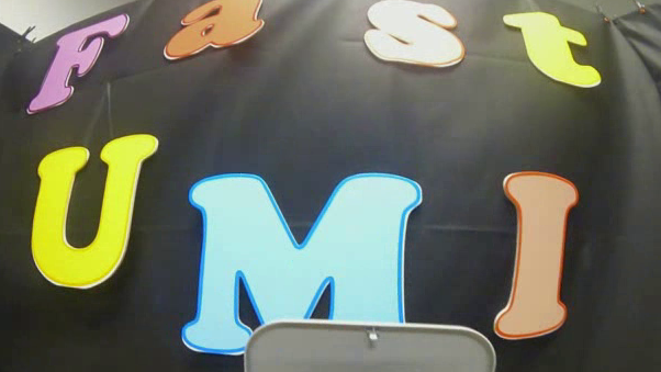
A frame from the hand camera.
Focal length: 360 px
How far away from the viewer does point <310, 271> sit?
45.1 centimetres.
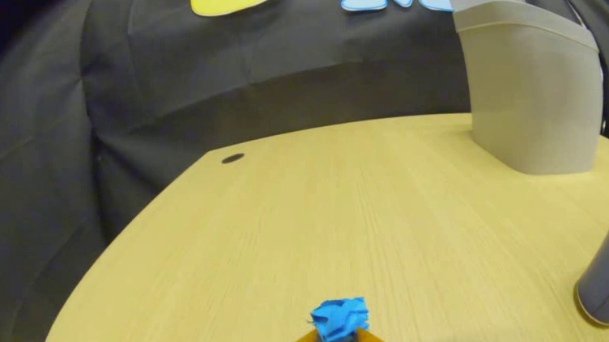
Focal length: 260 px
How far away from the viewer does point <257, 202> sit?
35.4 centimetres.
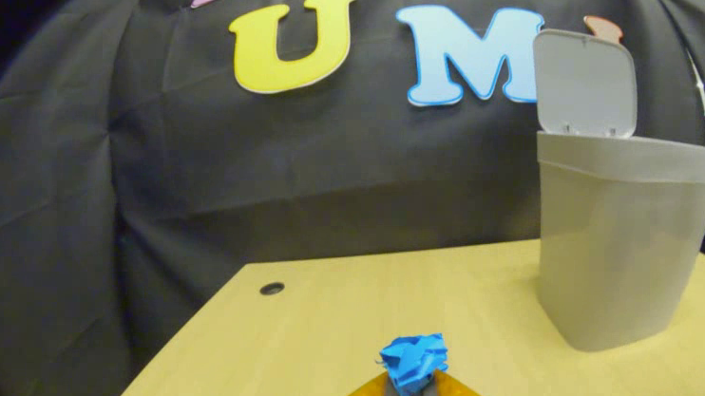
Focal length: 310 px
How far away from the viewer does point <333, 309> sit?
49.1 centimetres.
